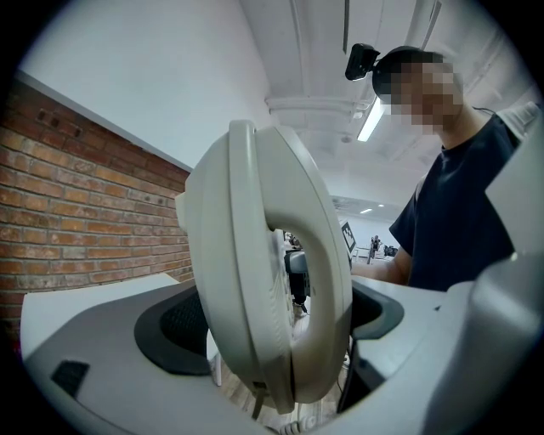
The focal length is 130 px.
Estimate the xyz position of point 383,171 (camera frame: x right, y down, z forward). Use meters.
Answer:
(2.712, -1.092, 2.504)

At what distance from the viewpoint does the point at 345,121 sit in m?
1.673

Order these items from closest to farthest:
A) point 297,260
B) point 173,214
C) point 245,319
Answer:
point 245,319, point 297,260, point 173,214

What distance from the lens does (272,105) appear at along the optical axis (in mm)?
1477

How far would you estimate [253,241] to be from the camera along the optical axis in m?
0.063

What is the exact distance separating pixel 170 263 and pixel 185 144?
760 mm

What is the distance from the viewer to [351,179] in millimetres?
2718

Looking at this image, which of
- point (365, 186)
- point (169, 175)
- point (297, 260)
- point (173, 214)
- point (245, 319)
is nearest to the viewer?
point (245, 319)

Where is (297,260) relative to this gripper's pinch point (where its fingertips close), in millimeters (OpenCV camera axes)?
(21, 1, 37)

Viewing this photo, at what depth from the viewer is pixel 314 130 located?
2099 mm

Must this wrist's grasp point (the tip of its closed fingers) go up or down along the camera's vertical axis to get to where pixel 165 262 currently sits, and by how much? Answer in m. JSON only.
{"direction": "down", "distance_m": 0.256}

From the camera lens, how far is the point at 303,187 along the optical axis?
0.066 metres

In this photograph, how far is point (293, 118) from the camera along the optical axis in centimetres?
191.3

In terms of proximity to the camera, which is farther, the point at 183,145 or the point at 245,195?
the point at 183,145

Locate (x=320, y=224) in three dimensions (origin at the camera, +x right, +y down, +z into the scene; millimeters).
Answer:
(24, 5, 64)

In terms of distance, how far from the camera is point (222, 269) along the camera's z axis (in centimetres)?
6.6

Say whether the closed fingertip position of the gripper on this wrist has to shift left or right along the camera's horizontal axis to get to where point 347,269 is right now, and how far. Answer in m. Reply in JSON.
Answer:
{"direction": "right", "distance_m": 0.034}

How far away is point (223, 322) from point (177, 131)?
0.800 metres

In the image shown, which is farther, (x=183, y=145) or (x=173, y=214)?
(x=173, y=214)

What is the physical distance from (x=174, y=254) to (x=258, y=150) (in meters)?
0.991

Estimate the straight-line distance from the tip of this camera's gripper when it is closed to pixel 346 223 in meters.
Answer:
0.194

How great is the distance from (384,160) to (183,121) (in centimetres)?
392.0

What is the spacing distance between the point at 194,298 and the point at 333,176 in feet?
10.780

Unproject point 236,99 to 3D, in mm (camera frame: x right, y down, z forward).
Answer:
(-323, -1005, 865)

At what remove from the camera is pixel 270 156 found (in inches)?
2.76

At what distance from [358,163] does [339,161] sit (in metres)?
0.473

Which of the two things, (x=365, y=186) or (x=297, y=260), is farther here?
(x=365, y=186)
